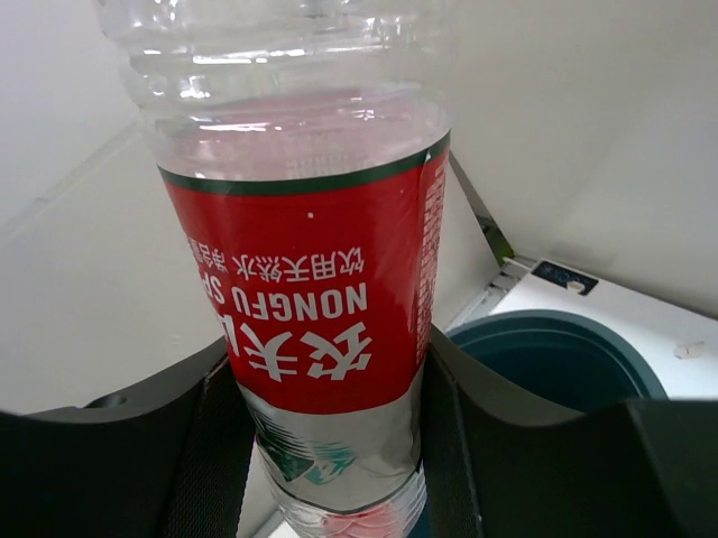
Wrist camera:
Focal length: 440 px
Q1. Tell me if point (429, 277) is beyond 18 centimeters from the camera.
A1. No.

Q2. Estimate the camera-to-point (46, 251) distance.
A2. 47.8 centimeters.

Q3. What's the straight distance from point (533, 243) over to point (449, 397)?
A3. 70.3 centimeters.

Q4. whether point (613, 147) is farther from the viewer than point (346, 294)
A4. Yes.

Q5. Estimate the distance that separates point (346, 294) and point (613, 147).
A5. 47.4 centimeters.

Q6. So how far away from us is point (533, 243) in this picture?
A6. 73.4 centimeters.

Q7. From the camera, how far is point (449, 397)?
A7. 9.0 centimeters.

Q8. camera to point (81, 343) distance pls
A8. 52.8 centimeters.

